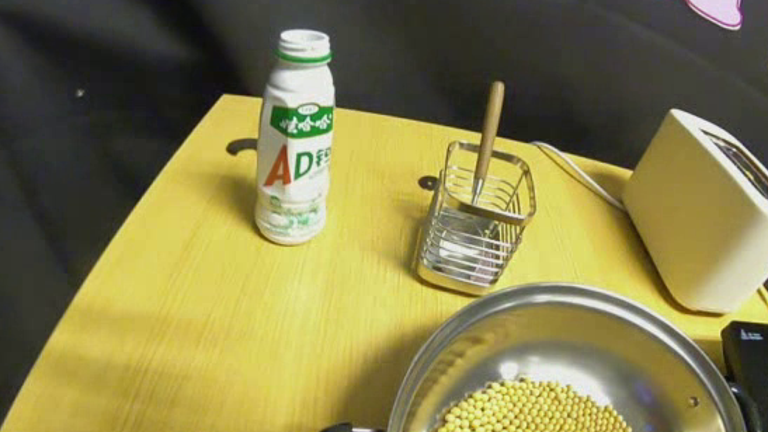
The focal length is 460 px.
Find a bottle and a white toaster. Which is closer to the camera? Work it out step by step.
Bottle: pixel (298, 87), depth ≈ 30.3 cm
White toaster: pixel (698, 164), depth ≈ 36.0 cm
Comparison: 30.3 < 36.0
Closer: bottle
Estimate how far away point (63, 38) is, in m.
0.538
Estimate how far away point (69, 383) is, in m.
0.270
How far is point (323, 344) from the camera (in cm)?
32.9
